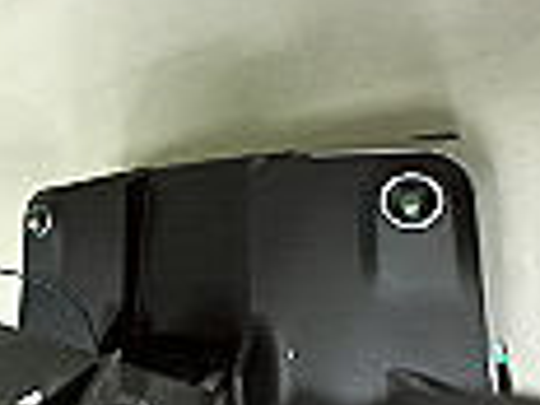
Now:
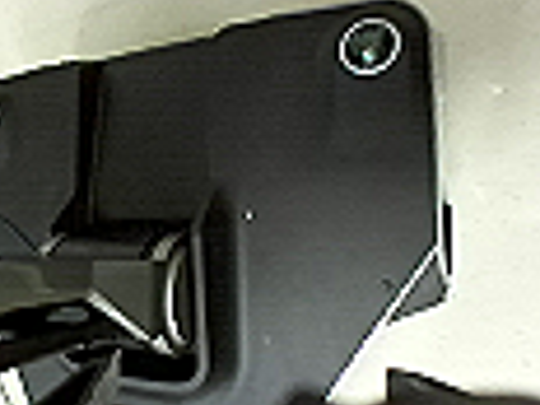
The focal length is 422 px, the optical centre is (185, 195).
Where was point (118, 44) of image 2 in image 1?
[164, 134]
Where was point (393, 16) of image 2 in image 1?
[435, 171]
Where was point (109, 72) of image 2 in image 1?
[154, 181]
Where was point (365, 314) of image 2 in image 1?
out of view
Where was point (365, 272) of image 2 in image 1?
out of view
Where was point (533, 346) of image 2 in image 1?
out of view
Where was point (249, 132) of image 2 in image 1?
[289, 272]
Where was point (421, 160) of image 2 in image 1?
[471, 323]
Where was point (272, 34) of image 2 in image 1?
[311, 178]
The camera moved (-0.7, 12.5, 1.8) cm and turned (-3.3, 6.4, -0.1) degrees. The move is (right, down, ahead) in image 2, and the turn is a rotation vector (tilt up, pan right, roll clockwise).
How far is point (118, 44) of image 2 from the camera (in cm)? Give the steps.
In image 1: (164, 134)
Lens distortion: small
Without the rotation = (164, 134) rotated by (3.3, -6.4, 0.1) degrees = (116, 108)
Parallax in y = 108 - 44 = 64 px
Pixels from centre = 108 - 195 = -87 px
Depth = (focal length * move down - pixels from centre * move ahead) / parallax = (422 * 12.5 - (-87) * 1.8) / 64 = (5275 - (-156.6)) / 64 = 5431.6 / 64 = 84.9 cm
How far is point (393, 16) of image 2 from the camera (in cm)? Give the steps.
In image 1: (435, 171)
Lens distortion: small
Without the rotation = (435, 171) rotated by (3.3, -6.4, 0.1) degrees = (376, 149)
Parallax in y = 149 - 16 = 133 px
Pixels from centre = 149 - 195 = -46 px
Depth = (focal length * move down - pixels from centre * move ahead) / parallax = (422 * 12.5 - (-46) * 1.8) / 133 = (5275 - (-82.8)) / 133 = 5357.8 / 133 = 40.3 cm
